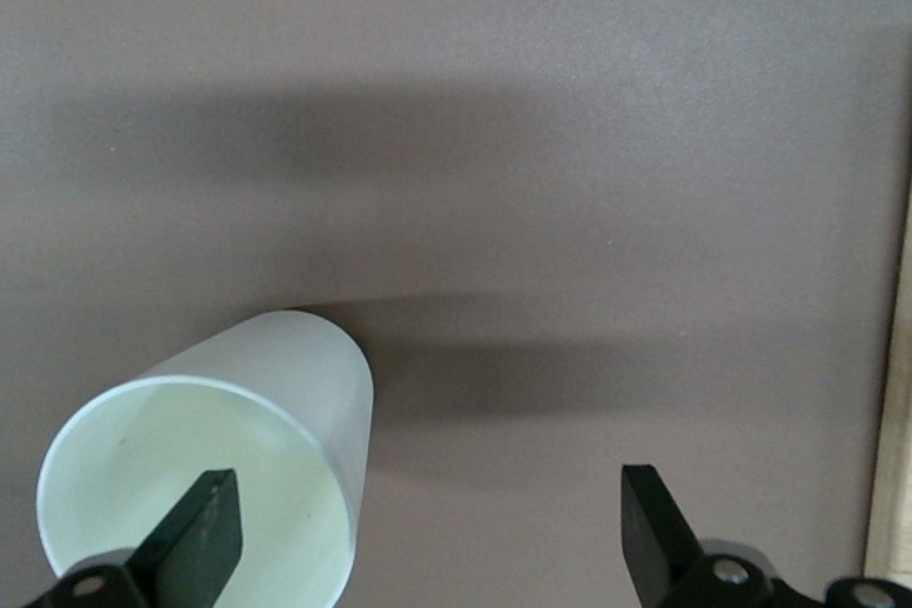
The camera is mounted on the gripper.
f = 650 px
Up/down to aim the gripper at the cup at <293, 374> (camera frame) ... Up.
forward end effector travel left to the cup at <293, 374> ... 0.5 centimeters.
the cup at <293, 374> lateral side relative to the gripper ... Left.
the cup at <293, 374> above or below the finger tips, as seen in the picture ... Above.
